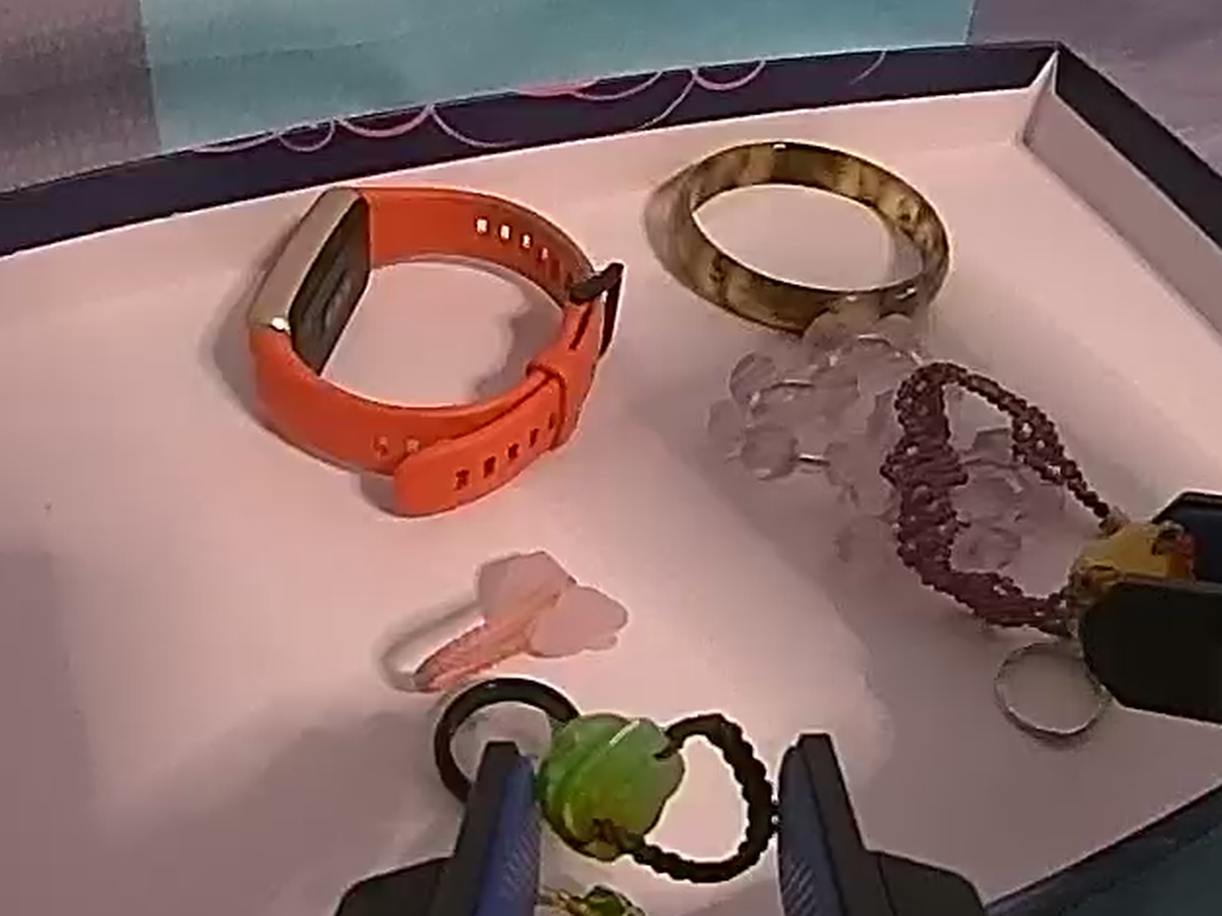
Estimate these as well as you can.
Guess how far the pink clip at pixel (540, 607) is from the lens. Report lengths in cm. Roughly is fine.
18 cm
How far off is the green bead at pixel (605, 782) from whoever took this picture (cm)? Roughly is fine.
12 cm
